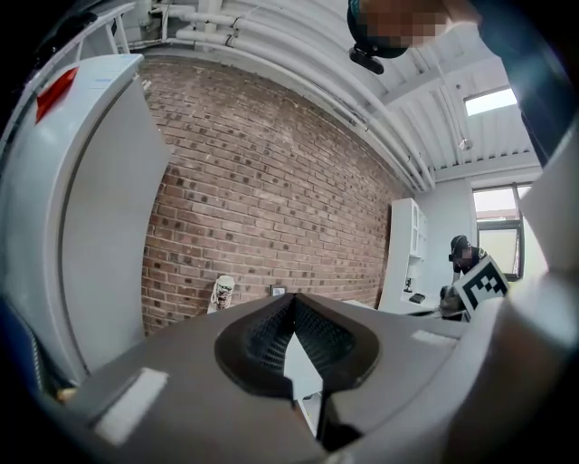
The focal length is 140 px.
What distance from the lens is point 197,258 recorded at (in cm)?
63.5

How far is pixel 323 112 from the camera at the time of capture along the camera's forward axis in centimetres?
106.4

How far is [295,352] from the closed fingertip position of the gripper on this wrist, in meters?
0.527

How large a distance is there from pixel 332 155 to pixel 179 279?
4.597ft

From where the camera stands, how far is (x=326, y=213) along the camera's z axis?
40.14 inches

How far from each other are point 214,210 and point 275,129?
0.697 metres

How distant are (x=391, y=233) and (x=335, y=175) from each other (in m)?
0.992

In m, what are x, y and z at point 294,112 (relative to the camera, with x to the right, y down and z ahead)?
(0.029, -0.948, 0.914)

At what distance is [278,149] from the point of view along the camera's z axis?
2.785 feet

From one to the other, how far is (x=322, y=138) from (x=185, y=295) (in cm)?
148.6

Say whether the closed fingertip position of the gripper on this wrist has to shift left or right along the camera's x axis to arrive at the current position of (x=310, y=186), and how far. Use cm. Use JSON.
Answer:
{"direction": "right", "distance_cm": 13.6}

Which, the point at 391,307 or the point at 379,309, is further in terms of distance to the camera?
the point at 379,309

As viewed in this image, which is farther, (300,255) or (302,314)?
(300,255)

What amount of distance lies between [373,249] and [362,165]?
35.44 inches

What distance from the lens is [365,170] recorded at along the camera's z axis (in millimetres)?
1298

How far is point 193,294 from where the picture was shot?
0.611m

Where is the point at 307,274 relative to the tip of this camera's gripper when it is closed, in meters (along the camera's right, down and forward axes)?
(0.107, 0.262, 0.825)

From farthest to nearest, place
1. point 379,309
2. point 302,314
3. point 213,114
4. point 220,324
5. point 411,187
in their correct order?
point 411,187, point 379,309, point 213,114, point 302,314, point 220,324

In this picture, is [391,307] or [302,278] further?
[391,307]

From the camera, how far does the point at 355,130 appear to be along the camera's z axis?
1.258m

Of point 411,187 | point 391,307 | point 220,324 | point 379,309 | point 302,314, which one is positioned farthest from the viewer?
point 411,187

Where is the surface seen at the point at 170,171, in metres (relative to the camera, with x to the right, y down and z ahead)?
(-0.648, -0.311, 0.564)

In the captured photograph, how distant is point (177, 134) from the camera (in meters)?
0.561

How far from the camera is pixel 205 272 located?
0.651 m

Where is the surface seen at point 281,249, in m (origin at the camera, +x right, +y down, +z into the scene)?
(-0.057, 0.128, 0.854)

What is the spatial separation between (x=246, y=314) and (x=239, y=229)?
2.348 ft

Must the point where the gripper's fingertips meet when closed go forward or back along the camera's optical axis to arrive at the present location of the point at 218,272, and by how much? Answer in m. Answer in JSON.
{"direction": "forward", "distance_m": 0.572}
